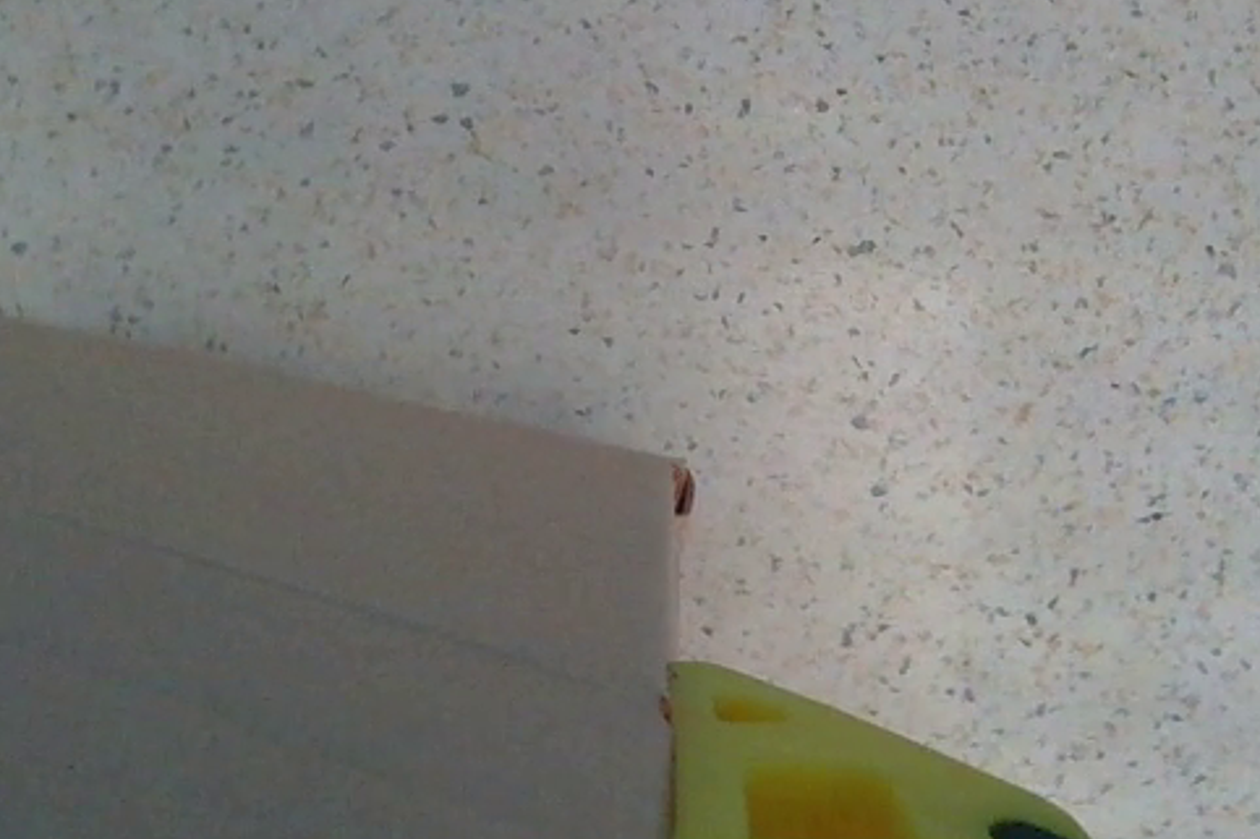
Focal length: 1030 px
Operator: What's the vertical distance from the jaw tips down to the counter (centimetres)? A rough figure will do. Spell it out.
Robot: fifteen centimetres
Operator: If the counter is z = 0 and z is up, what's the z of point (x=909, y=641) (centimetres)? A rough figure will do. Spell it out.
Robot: zero centimetres
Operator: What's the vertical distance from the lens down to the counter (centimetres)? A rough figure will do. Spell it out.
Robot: twenty-five centimetres
